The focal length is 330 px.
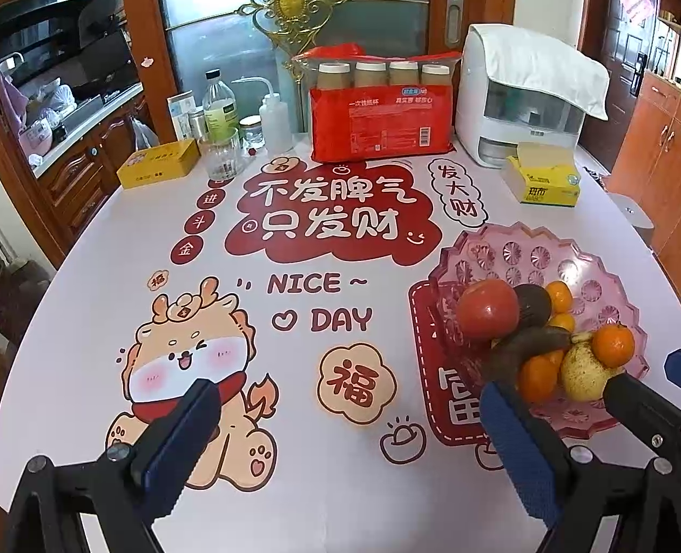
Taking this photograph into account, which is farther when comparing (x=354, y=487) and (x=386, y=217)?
(x=386, y=217)

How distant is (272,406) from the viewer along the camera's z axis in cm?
31.2

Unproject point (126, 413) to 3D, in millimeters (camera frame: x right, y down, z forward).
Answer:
(-248, 154, 300)

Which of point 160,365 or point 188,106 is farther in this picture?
point 188,106

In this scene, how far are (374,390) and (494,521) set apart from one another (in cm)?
18.3

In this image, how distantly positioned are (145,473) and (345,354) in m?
0.296

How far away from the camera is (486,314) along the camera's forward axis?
28.4 centimetres

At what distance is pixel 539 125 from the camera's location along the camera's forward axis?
0.512 meters

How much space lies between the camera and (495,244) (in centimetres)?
38.0

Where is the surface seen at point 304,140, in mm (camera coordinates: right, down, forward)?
(-81, -309, 707)

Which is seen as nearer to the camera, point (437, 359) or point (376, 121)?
point (437, 359)

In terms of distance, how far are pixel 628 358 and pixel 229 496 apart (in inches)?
15.37

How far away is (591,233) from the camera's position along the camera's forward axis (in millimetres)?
474

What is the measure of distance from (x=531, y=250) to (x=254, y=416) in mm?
384

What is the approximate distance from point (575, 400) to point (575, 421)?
0.033 metres

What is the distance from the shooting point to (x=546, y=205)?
52.5 centimetres

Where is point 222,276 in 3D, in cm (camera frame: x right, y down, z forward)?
(-16.1, -0.1, 43.5)

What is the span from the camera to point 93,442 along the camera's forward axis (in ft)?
0.890

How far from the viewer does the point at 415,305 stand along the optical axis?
39.0 centimetres

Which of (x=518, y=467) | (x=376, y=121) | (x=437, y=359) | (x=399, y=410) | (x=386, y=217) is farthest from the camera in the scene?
(x=376, y=121)

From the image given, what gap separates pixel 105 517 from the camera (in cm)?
4.3

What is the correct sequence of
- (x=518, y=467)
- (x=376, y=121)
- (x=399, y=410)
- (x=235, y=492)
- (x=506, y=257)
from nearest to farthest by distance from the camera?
(x=518, y=467)
(x=235, y=492)
(x=399, y=410)
(x=506, y=257)
(x=376, y=121)

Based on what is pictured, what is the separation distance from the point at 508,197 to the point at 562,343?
13.73 inches
